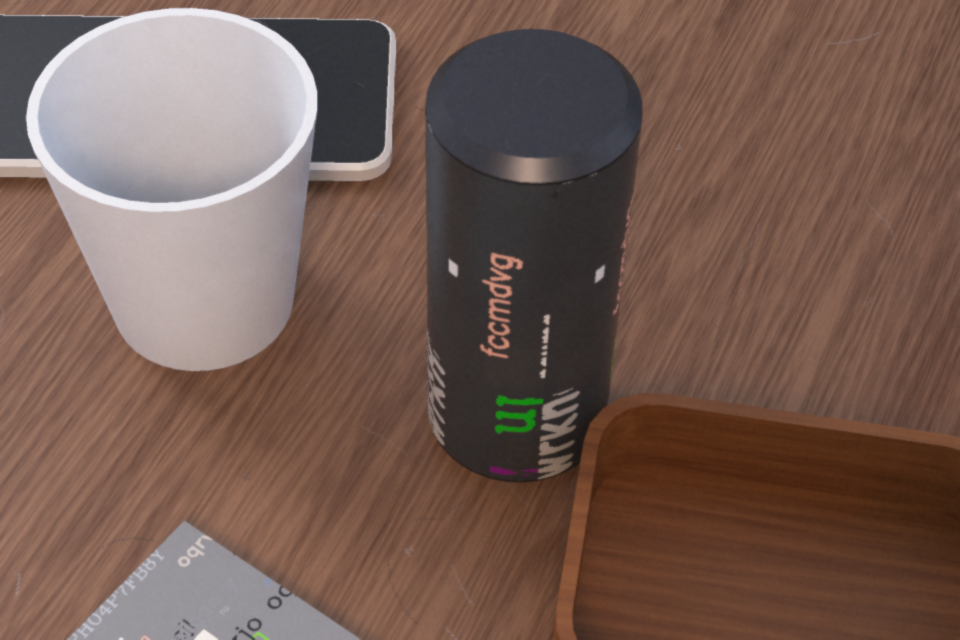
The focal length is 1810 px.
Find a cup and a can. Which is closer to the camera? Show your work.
Cup: at (175, 144), depth: about 55.7 cm
Can: at (525, 246), depth: about 44.3 cm
Compare the depths: 44.3 < 55.7
Answer: can
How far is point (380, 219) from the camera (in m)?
0.592
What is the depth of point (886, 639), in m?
0.494
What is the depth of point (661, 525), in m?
0.516
